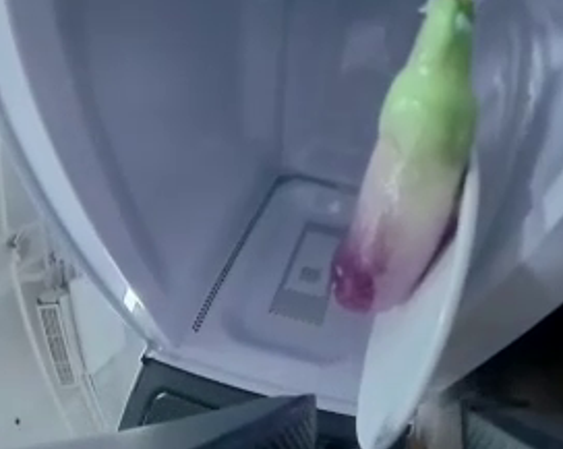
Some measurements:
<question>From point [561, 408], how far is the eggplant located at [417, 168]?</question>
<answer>approx. 115 millimetres</answer>
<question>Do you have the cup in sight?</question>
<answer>no</answer>
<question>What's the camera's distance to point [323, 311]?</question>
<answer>approx. 305 millimetres</answer>
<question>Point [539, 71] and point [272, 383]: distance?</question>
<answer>approx. 264 millimetres</answer>
